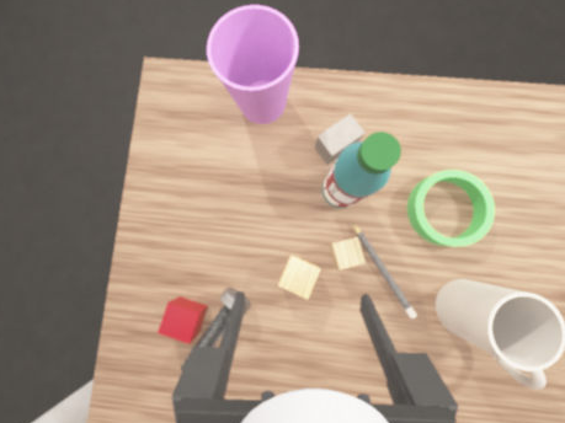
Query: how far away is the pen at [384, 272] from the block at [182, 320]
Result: 25.0 cm
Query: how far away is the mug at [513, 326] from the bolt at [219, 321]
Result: 33.1 cm
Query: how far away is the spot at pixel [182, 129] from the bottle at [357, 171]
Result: 26.3 cm
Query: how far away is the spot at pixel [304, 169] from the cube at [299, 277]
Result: 14.4 cm
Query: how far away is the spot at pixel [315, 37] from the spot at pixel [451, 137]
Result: 124.6 cm
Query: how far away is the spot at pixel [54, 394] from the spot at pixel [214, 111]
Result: 155.6 cm
